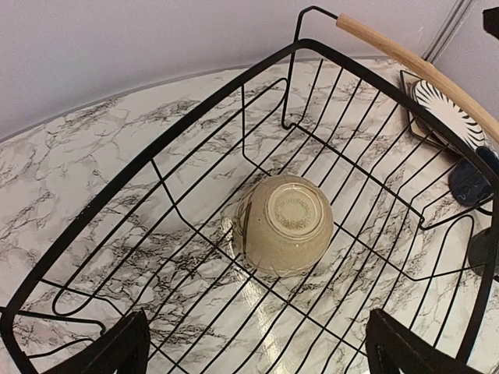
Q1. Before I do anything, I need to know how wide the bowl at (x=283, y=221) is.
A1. In reality, the bowl at (x=283, y=221) is 106 millimetres wide.

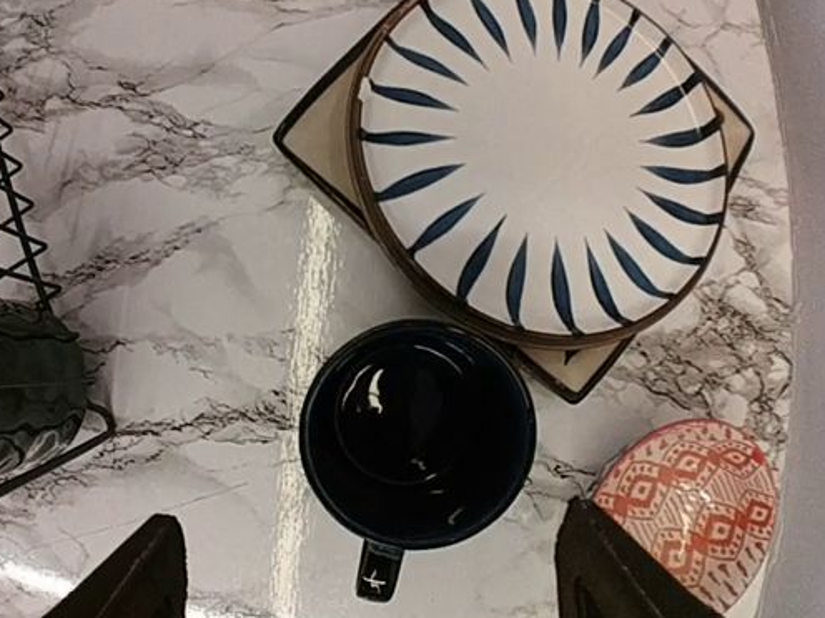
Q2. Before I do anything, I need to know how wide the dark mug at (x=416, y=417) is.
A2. In reality, the dark mug at (x=416, y=417) is 87 millimetres wide.

